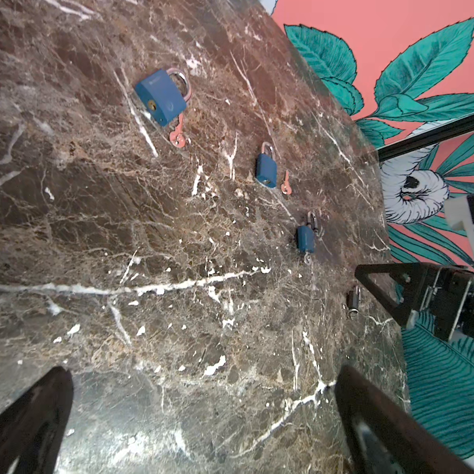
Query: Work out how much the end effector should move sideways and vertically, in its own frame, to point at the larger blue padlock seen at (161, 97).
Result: left: 3.8cm, up: 7.8cm
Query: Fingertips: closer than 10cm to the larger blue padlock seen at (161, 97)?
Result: nope
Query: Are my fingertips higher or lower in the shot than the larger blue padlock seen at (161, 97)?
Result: lower
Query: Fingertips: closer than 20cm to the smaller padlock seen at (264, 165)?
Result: nope
